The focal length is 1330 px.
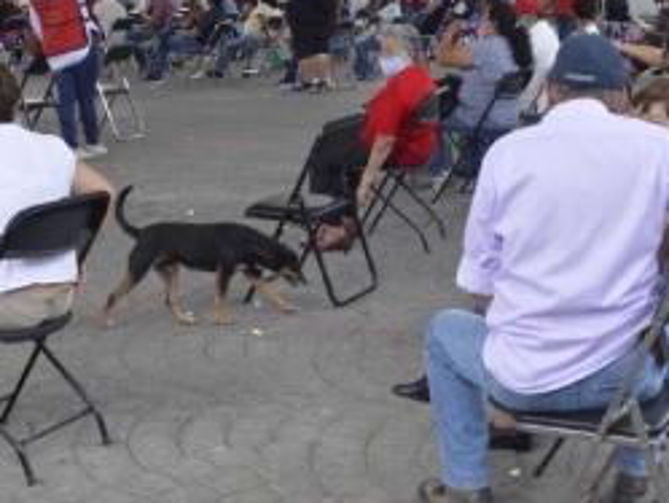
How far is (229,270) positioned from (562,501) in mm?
2527

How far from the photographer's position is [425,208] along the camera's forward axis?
7.73 metres

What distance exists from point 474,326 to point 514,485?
763 millimetres

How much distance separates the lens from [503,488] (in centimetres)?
416

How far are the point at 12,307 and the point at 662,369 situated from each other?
2.17m

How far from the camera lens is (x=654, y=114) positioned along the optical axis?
437 centimetres

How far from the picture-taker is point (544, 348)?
11.1ft

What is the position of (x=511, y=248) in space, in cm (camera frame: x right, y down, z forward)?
(46, -1, 345)

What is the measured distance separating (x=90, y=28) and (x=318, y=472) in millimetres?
6900

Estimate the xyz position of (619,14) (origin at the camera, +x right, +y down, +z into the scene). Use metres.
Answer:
(2.54, -2.12, 11.72)

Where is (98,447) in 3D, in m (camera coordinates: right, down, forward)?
(-0.80, 0.67, 4.75)

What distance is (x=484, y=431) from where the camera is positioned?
12.5 ft

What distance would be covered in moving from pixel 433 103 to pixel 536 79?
226 centimetres

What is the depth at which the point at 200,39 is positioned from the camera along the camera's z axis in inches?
692

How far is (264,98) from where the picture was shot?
50.3ft

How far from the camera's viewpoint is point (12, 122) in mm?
4716

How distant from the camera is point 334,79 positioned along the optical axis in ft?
55.7

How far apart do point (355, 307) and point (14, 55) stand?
12.5 metres
